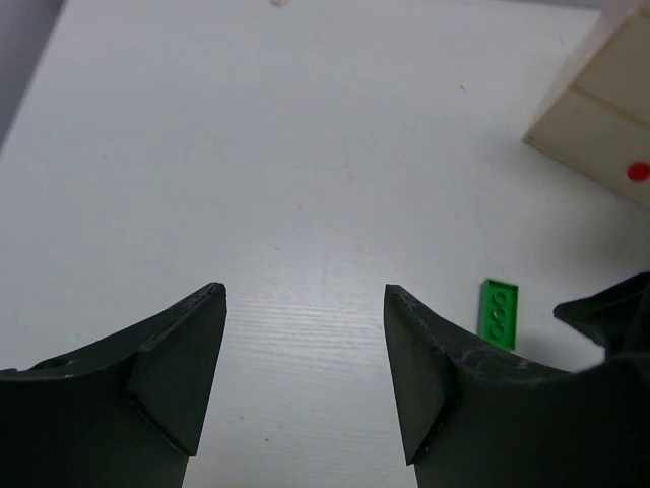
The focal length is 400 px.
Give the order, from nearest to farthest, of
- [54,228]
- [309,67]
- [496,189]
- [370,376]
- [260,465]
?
[260,465] < [370,376] < [54,228] < [496,189] < [309,67]

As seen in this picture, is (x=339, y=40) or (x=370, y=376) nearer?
(x=370, y=376)

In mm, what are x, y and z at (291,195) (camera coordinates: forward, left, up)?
(418, 26, 54)

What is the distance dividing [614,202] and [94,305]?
1.805ft

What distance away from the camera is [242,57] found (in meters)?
0.484

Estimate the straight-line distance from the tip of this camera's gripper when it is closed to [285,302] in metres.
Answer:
0.230

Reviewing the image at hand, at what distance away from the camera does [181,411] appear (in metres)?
0.103

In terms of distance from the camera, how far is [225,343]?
1.176ft

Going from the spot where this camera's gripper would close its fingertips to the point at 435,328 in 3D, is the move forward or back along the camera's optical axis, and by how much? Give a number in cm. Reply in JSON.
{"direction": "back", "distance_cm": 5.2}

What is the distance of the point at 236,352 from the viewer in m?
0.356

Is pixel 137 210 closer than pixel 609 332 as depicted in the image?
No

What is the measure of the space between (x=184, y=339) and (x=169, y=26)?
1.696 ft

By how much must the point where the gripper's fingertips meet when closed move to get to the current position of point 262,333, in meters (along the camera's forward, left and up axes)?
(0.214, 0.045, -0.062)

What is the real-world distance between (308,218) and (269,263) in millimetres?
62

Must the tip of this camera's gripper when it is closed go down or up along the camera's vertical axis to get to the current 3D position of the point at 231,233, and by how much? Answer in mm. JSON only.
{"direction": "up", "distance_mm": 31}

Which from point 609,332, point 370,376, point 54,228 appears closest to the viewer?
point 609,332

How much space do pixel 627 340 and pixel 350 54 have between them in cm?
42.1

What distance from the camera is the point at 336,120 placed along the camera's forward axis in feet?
1.500

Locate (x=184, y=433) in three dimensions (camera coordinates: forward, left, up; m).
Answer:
(0.105, 0.035, -0.049)

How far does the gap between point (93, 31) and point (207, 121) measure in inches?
7.97

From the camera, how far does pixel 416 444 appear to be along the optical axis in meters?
0.098

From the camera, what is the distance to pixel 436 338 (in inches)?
3.58

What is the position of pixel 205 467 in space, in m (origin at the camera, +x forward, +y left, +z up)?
(0.321, 0.091, -0.178)

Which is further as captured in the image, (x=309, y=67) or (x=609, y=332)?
(x=309, y=67)

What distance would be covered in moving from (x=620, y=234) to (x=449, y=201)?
0.187 m

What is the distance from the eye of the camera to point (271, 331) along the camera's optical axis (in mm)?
365

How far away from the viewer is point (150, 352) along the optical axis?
0.278ft
